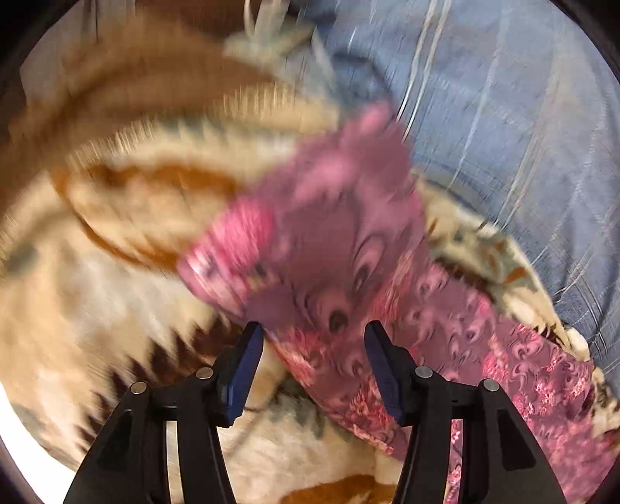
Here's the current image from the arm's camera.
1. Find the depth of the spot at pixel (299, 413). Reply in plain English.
The camera is 162 mm from the spot at pixel (299, 413).
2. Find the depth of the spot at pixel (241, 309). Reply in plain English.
The camera is 119 mm from the spot at pixel (241, 309).
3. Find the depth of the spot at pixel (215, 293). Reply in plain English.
The camera is 117 mm from the spot at pixel (215, 293).
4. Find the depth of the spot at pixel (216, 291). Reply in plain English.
The camera is 117 mm from the spot at pixel (216, 291).
